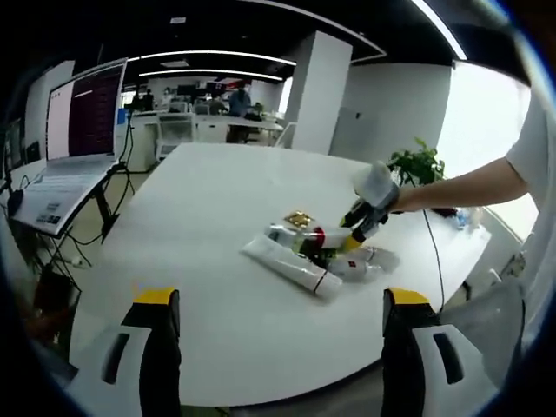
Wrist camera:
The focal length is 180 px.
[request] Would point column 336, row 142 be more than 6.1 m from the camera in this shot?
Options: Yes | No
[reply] No
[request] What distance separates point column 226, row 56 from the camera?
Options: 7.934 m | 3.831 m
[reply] 3.831 m
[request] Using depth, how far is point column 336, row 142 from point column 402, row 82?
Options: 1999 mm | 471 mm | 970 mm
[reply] 1999 mm
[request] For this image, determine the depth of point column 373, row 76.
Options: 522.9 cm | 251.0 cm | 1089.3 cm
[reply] 251.0 cm
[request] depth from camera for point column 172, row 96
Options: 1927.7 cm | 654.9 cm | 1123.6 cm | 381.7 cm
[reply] 381.7 cm
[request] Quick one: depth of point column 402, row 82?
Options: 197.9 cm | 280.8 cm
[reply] 197.9 cm
